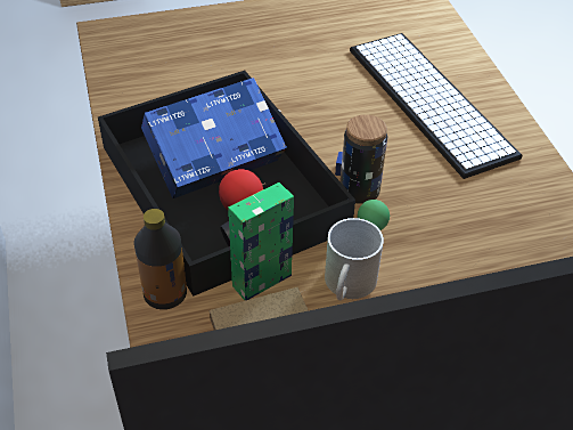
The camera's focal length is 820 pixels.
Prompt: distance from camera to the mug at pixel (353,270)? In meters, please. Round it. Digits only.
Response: 1.3

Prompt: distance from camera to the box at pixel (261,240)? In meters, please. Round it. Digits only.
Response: 1.2

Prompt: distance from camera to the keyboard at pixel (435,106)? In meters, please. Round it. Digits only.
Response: 1.6

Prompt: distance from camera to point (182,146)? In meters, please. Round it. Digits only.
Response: 1.4

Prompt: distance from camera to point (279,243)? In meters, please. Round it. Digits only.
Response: 1.3

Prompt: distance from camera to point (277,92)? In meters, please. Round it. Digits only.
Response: 1.7

